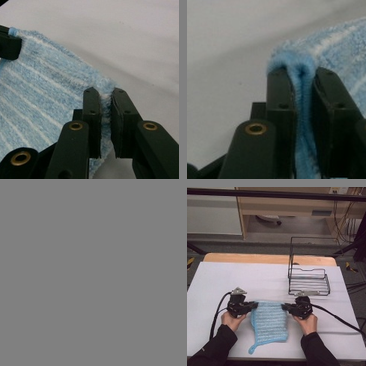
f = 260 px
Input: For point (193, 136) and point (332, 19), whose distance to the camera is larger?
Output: Point (332, 19), I'd say.
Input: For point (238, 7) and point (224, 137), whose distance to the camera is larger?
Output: Point (238, 7), I'd say.
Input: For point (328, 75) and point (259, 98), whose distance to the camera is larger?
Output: Point (259, 98), I'd say.
